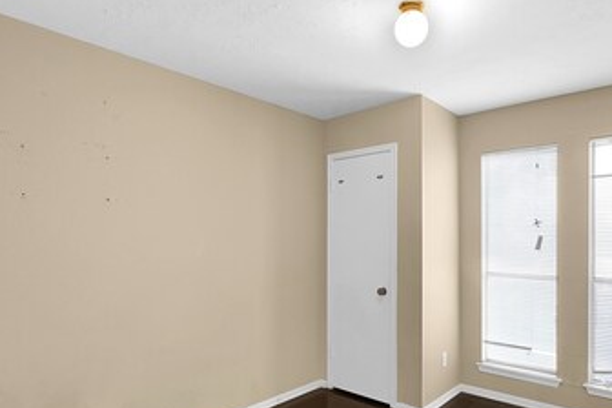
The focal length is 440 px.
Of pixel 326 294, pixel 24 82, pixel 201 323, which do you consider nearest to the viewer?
pixel 24 82

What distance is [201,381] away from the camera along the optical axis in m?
3.12

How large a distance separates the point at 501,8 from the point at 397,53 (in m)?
0.70

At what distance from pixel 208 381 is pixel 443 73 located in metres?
2.73

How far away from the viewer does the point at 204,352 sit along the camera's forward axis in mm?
3173

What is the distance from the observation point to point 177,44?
2.77 m

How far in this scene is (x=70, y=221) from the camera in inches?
102

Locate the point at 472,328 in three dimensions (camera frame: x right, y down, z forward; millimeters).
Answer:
(1495, 1121, 3766)

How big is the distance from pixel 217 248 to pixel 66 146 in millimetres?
1191

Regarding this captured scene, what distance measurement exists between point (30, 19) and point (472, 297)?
12.0 feet

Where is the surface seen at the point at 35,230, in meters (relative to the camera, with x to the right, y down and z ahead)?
(-1.43, 0.16, 2.47)

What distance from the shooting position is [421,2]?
2.18 metres

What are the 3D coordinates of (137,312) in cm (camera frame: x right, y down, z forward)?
(-105, 70, 284)

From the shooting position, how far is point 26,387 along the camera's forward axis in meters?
2.36

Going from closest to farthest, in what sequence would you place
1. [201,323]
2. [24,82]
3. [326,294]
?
[24,82] → [201,323] → [326,294]

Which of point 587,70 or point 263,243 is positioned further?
point 263,243

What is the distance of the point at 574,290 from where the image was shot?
3.21 meters

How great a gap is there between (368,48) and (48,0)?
1673mm

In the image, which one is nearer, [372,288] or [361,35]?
[361,35]

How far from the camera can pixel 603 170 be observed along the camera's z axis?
10.4 ft

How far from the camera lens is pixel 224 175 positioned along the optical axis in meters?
3.42

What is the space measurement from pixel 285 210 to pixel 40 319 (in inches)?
77.3
